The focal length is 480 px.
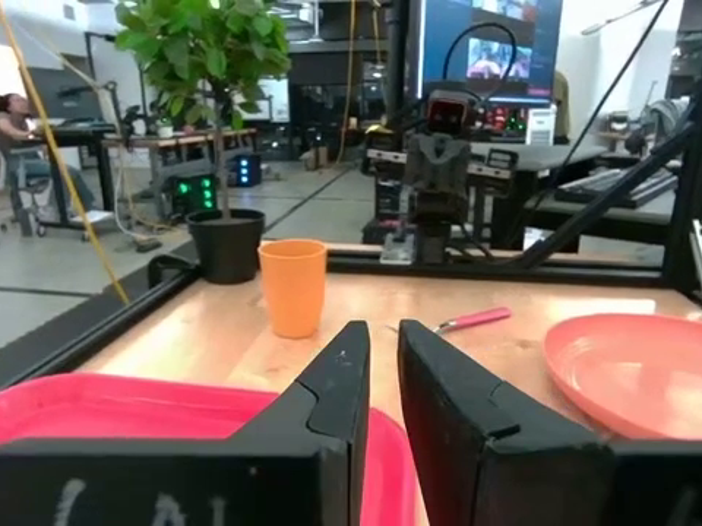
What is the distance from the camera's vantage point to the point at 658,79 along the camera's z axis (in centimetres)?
440.0

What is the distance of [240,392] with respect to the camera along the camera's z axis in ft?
1.29

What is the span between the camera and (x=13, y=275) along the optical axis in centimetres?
327.6

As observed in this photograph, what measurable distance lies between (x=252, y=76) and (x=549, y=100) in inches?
45.35

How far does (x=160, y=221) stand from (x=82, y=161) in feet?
3.24

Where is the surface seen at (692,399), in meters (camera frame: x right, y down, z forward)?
(0.306, 0.123, 0.427)

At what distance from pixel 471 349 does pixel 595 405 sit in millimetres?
160

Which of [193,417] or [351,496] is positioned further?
[193,417]

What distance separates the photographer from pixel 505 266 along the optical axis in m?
0.73

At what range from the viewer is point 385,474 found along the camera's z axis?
1.072ft

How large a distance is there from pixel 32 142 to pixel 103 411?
4.96 metres

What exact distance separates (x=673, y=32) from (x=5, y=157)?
243.02 inches

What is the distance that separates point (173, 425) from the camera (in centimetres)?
38.3

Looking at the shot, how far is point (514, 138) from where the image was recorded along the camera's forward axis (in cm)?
142.3

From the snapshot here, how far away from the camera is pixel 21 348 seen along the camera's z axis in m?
2.24

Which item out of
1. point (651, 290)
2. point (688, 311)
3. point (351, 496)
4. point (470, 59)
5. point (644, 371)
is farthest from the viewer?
point (470, 59)

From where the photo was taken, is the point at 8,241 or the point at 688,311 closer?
the point at 688,311

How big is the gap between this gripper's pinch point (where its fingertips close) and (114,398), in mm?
379

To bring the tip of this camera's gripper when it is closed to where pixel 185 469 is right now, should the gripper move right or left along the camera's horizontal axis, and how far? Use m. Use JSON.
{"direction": "left", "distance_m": 0.020}

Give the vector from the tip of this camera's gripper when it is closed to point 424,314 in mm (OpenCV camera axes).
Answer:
(87, 47, 501)

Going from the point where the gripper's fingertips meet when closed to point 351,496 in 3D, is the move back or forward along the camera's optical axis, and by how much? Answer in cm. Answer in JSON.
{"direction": "back", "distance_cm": 4.6}

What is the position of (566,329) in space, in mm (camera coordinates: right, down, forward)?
(228, 70, 503)

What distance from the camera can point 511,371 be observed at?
474mm

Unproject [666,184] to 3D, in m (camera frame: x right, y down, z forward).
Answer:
(0.592, -0.147, 0.899)

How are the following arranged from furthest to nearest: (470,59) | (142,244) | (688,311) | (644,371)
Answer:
1. (142,244)
2. (470,59)
3. (688,311)
4. (644,371)

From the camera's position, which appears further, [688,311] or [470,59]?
[470,59]

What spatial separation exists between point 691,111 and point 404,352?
0.74 metres
